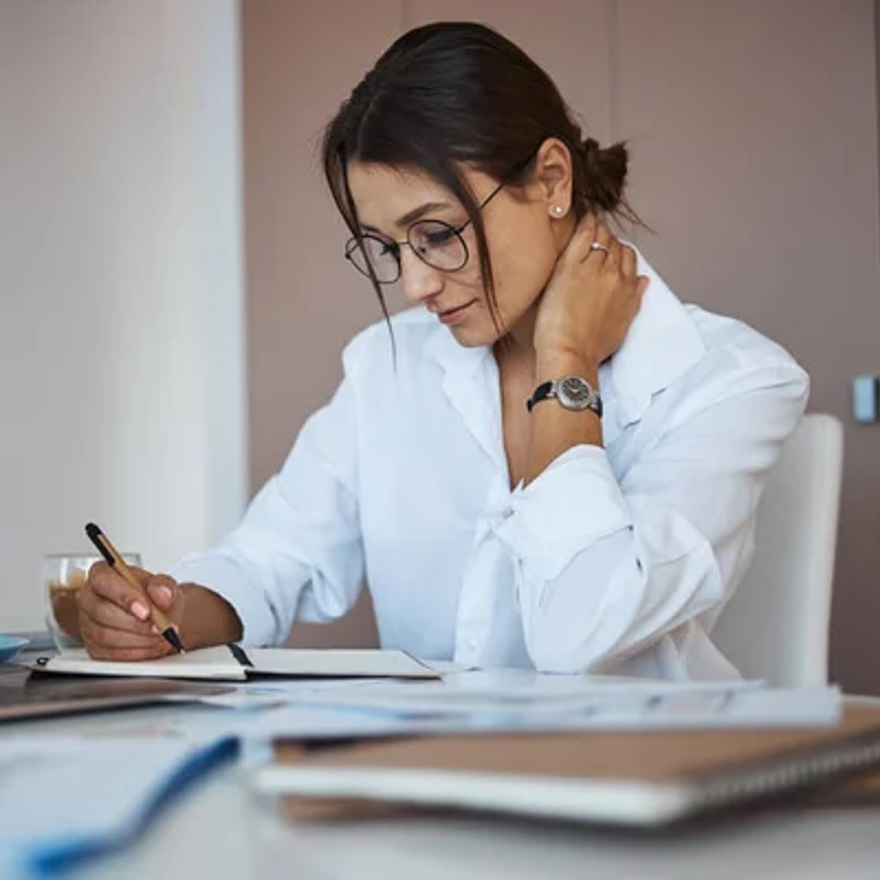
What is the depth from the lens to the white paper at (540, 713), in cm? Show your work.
Opposite edges: (251, 717), (841, 702)
Real span across the view ≈ 29.3 cm
Span in pixels = √((841 − 251)² + (717 − 702)²) = 590 px
Focal length ≈ 1470 px
Depth = focal length × real span / span in pixels = 1470 × 29.3 / 590 = 73.0 cm
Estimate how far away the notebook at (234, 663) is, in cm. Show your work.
Opposite edges: (32, 665), (429, 665)
Real span across the view ≈ 33.1 cm
Span in pixels = 429 − 32 = 397 px
Depth = focal length × real span / span in pixels = 1470 × 33.1 / 397 = 122.6 cm
